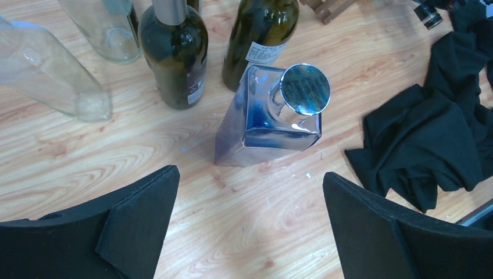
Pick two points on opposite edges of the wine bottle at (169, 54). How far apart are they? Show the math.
True size ≈ 6.6 cm
Edge pixels: (144, 54), (206, 54)
Size in pixels = 206 − 144 = 62 px
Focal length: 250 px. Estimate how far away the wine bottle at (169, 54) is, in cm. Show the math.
Depth = focal length × true size / size in pixels = 250 × 6.6 / 62 = 26.6 cm
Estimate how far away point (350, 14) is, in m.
0.553
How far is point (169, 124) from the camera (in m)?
0.433
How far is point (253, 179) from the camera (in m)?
0.451
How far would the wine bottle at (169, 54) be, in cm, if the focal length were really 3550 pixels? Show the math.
Depth = focal length × true size / size in pixels = 3550 × 6.6 / 62 = 377.9 cm
